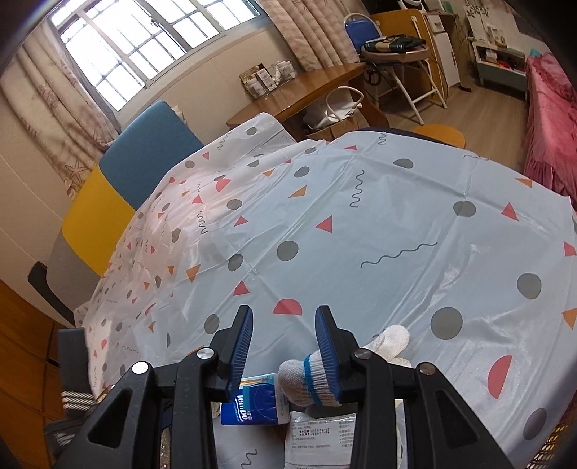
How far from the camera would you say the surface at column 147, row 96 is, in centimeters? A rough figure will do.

76 cm

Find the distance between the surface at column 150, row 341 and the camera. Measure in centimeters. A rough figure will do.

34 cm

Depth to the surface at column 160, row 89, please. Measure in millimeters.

771 mm

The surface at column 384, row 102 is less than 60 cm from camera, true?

No

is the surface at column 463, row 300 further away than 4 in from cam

Yes

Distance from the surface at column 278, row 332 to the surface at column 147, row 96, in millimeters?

1236 mm

